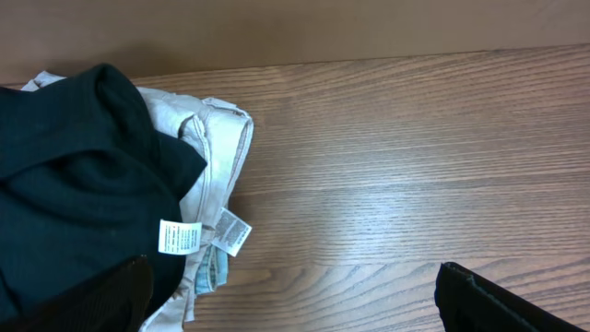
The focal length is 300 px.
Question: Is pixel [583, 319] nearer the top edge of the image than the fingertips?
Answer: No.

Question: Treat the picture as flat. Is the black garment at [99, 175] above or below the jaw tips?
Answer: The black garment at [99, 175] appears above the jaw tips in the picture.

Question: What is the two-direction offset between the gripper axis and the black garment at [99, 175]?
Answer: To center the black garment at [99, 175] on the tool axis, the gripper moves 147 mm left and 32 mm down.

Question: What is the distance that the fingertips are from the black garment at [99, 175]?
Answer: Measured at the fingertips, my distance to the black garment at [99, 175] is 196 mm.

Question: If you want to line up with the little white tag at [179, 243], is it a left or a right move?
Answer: Aligning the TCP with the little white tag at [179, 243] requires a shift to the left.

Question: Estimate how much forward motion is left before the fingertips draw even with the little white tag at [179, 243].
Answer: The forward offset of the little white tag at [179, 243] from the gripper's fingertips along the approach axis is 115 mm.

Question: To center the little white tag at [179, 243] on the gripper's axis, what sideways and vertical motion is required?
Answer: The sideways and vertical offset from the gripper's axis to the little white tag at [179, 243] is 92 mm left and 85 mm down.

